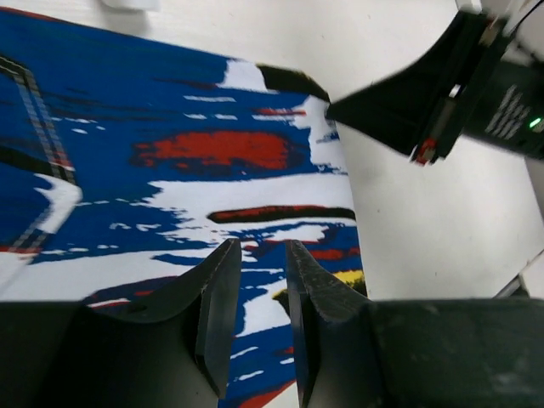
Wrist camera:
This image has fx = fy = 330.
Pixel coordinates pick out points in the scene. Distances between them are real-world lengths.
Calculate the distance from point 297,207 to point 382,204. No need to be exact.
~0.13 metres
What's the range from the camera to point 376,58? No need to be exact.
~0.37 metres
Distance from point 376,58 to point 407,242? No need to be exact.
~0.21 metres
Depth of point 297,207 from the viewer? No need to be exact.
~0.25 metres
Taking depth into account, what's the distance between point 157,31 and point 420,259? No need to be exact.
~0.33 metres
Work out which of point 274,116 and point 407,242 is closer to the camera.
point 274,116
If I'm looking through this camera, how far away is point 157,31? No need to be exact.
~0.24 metres
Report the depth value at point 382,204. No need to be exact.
~0.34 metres
